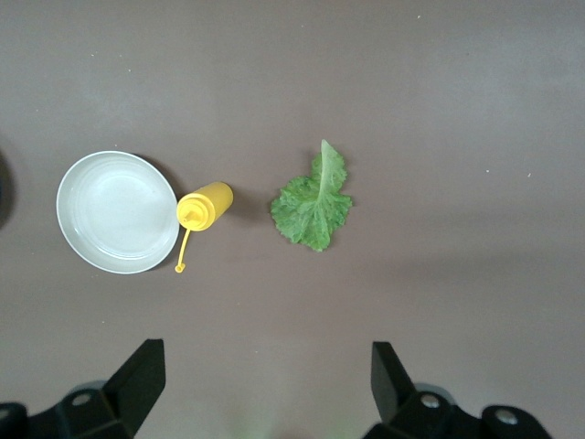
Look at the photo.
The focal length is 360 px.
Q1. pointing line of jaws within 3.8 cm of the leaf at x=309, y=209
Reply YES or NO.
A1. NO

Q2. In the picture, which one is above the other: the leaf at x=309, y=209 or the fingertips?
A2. the leaf at x=309, y=209

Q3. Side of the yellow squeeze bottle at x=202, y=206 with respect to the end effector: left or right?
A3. left

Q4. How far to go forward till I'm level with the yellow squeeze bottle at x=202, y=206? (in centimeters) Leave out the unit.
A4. 26

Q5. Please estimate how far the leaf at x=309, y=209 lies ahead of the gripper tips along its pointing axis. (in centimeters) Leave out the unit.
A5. 39

